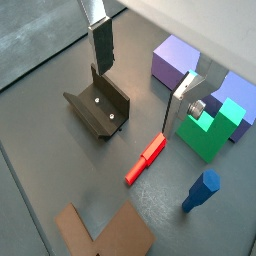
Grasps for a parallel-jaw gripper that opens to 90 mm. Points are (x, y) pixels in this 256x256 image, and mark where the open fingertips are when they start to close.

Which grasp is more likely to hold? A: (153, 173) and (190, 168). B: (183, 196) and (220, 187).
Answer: B

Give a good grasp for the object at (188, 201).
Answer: [[190, 173], [214, 208]]

